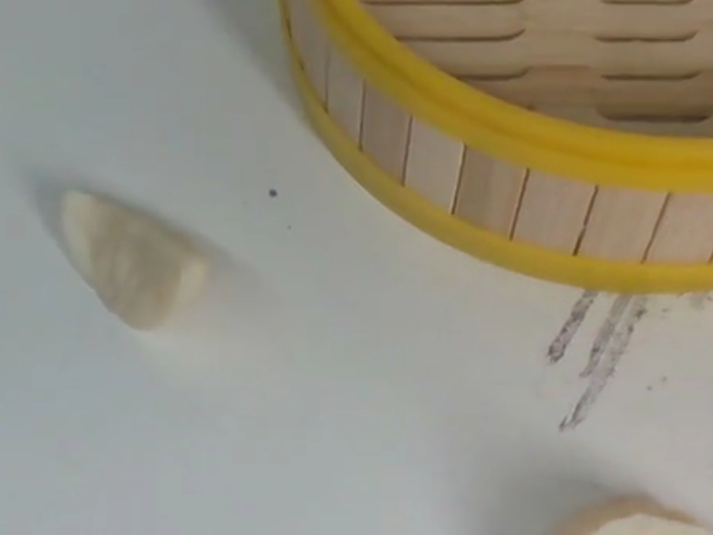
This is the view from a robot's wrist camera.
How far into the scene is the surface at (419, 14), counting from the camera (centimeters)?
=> 45.7 centimeters, roughly.
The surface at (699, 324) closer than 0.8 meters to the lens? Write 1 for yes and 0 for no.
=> 1
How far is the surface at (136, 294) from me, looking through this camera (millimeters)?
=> 428 millimeters or so.
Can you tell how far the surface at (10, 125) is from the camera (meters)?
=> Its depth is about 0.476 meters.
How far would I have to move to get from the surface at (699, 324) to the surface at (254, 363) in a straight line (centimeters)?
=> roughly 13.0 centimeters
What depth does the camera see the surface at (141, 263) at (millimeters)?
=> 426 millimeters.
